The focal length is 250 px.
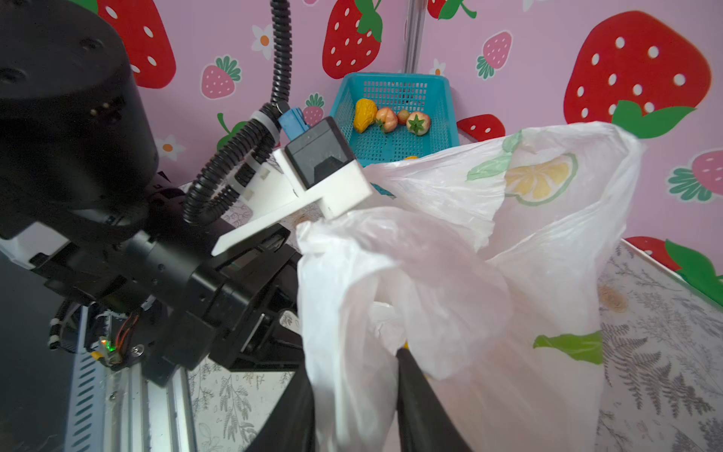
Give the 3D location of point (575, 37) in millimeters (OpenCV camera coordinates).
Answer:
(380, -296, 438)

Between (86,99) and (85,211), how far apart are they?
5.7cm

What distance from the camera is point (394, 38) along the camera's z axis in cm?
70.4

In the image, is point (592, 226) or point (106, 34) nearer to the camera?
point (106, 34)

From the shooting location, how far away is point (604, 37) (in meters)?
0.408

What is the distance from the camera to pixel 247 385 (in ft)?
1.103

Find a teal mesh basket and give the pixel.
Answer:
(394, 78)

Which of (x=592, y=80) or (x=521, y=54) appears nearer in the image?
(x=592, y=80)

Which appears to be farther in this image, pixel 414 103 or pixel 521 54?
pixel 414 103

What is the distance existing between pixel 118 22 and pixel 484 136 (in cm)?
78.0

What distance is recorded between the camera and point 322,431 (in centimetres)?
7.3

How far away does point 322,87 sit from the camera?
2.236 feet

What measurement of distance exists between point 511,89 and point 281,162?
625 mm

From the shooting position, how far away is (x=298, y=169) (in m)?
0.137

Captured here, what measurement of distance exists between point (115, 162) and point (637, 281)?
2.114 ft

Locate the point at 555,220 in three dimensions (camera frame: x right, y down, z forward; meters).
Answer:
(0.146, 0.001, 0.186)

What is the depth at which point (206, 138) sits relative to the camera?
0.607m

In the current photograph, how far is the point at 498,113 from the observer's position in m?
0.607
